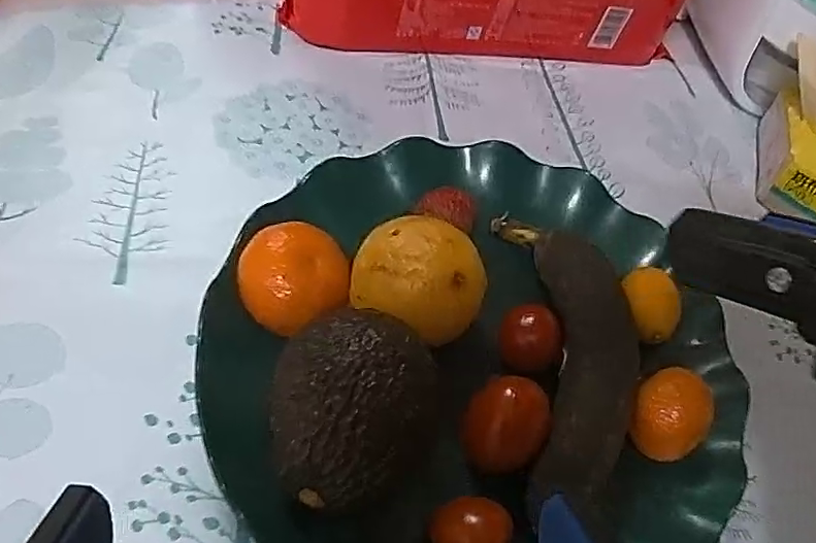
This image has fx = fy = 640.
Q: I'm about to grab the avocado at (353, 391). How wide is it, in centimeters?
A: About 5.6 cm, judging by the image.
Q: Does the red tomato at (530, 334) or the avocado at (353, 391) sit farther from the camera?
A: The red tomato is the farther one.
